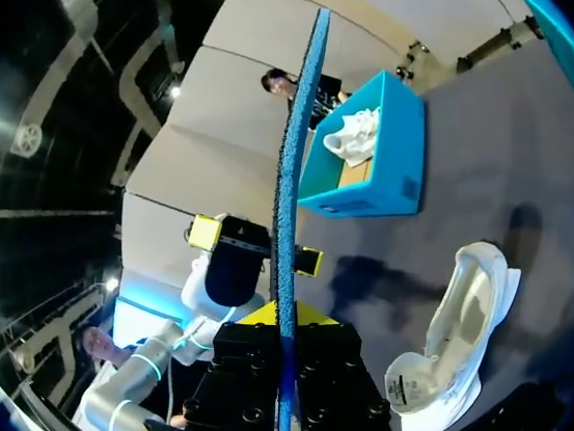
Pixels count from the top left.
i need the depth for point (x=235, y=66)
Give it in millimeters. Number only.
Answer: 1575
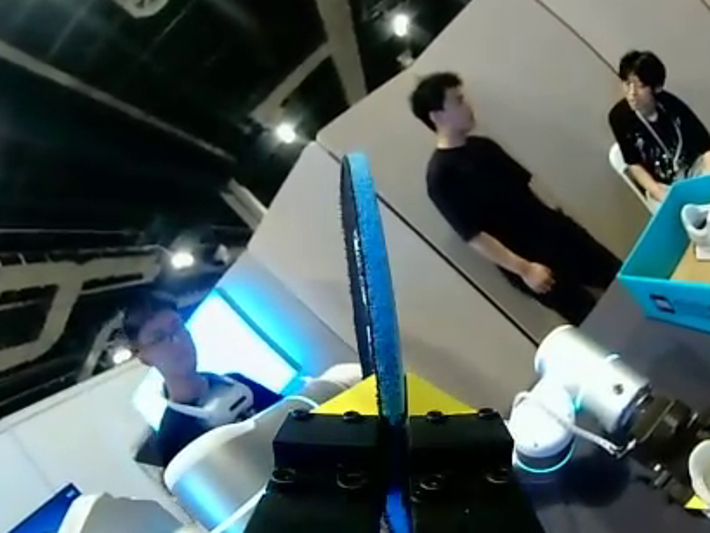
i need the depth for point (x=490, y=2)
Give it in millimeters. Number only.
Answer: 1523
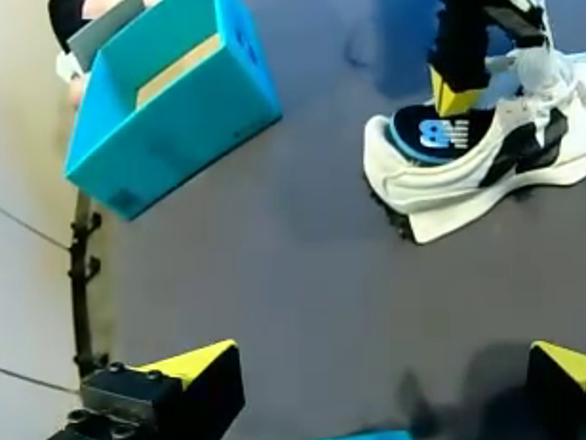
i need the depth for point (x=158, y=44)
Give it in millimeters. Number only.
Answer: 754
